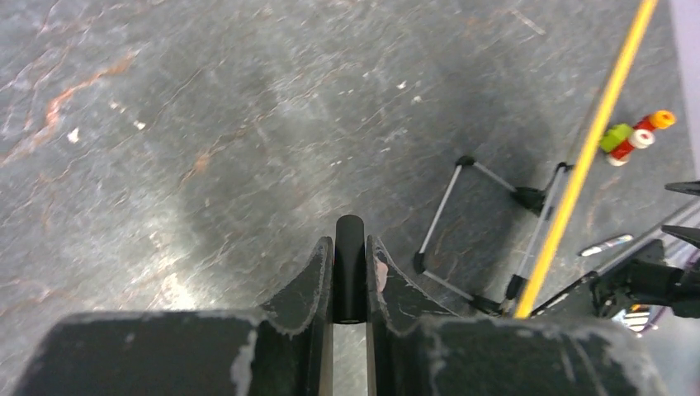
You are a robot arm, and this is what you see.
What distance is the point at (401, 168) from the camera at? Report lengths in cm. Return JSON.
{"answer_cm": 41}
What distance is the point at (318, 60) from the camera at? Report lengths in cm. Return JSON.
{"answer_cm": 37}
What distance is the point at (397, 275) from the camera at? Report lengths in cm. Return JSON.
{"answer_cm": 10}
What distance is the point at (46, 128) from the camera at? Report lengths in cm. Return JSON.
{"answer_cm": 28}
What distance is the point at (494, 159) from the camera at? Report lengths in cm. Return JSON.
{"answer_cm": 47}
